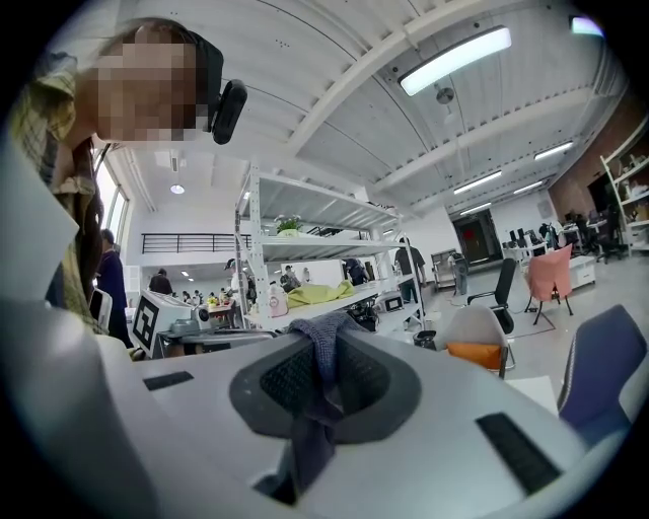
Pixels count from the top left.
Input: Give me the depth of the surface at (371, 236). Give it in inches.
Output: It's about 97.8 inches away.
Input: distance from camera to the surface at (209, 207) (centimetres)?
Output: About 544.8 centimetres from the camera.
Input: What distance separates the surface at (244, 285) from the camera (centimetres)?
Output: I'd estimate 113.6 centimetres.
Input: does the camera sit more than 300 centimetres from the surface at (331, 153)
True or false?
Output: false
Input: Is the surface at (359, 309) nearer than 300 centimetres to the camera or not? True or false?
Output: true
